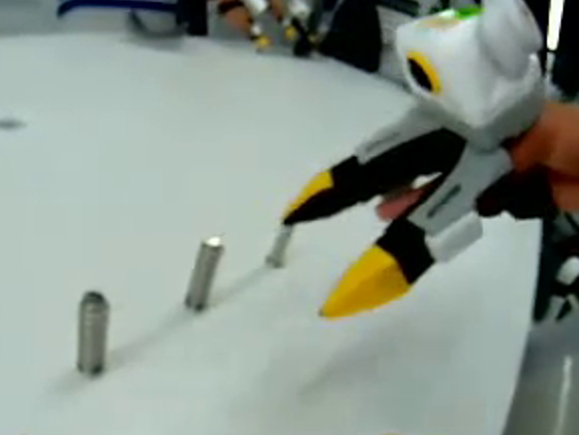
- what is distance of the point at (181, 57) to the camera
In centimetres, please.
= 99.0
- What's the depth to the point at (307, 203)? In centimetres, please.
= 29.0
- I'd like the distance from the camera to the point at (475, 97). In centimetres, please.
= 19.5
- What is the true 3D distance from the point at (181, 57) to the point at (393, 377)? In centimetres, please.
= 93.3
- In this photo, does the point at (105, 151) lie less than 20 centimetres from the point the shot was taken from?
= no
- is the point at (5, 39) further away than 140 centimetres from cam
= no
